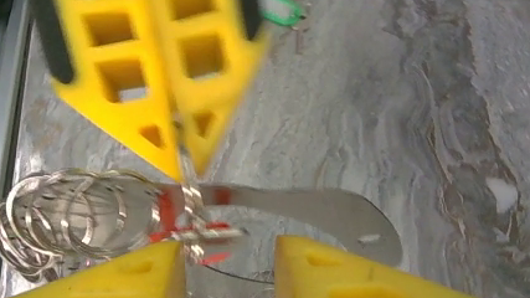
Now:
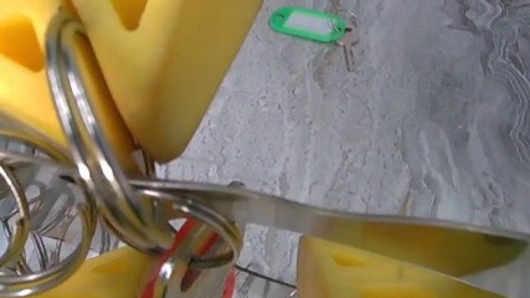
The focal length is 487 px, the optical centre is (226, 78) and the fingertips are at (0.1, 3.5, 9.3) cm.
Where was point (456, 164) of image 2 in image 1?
[363, 142]
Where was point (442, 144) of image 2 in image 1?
[357, 125]
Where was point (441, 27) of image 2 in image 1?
[376, 28]
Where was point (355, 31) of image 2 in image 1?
[308, 19]
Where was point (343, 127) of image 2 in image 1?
[285, 100]
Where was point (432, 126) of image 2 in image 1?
[352, 109]
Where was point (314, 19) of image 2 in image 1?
[276, 2]
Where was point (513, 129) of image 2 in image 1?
[410, 121]
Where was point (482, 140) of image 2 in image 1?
[386, 126]
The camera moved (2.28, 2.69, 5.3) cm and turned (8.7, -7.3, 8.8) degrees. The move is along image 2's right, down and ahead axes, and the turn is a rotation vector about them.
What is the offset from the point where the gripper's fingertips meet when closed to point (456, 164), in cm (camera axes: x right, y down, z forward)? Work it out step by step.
In image 1: (363, 142)
Lens distortion: small
Corrected for the turn = (363, 142) rotated by (-8.7, 7.3, -8.8) degrees = (453, 195)
Shift in y = 195 − 164 = 31 px
Pixels from centre = 195 − 78 = 117 px
Depth = (focal length × move down − pixels from centre × move ahead) / shift = (487 × 2.69 − 117 × 5.3) / 31 = (1310.03 − 620.1) / 31 = 689.93 / 31 = 22.3 cm
Right of the camera = (x − centre x) × depth / focal length = (456 − 226) × 22.3 / 487 = 10.5 cm
Down from the camera = (y − centre y) × depth / focal length = (164 − 78) × 22.3 / 487 = 3.9 cm
From the fingertips = (right, down, depth) − fingertips = (10.5, 3.9, 22.3) − (0.1, 3.5, 9.3) = (10.4, 0.4, 13.0) cm
Between the fingers? no
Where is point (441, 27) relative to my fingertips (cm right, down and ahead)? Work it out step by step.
In image 1: (376, 28)
Lens distortion: small
Corrected for the turn = (376, 28) rotated by (-8.7, 7.3, -8.8) degrees = (441, 73)
Shift in y = 73 − 27 = 46 px
Pixels from centre = 73 − 78 = -5 px
Depth = (focal length × move down − pixels from centre × move ahead) / shift = (487 × 2.69 − (-5) × 5.3) / 46 = (1310.03 − (-26.5)) / 46 = 1336.53 / 46 = 29.1 cm
Right of the camera = (x − centre x) × depth / focal length = (441 − 226) × 29.1 / 487 = 12.8 cm
Down from the camera = (y − centre y) × depth / focal length = (27 − 78) × 29.1 / 487 = -3.0 cm
From the fingertips = (right, down, depth) − fingertips = (12.8, -3.0, 29.1) − (0.1, 3.5, 9.3) = (12.7, -6.5, 19.8) cm
Between the fingers? no
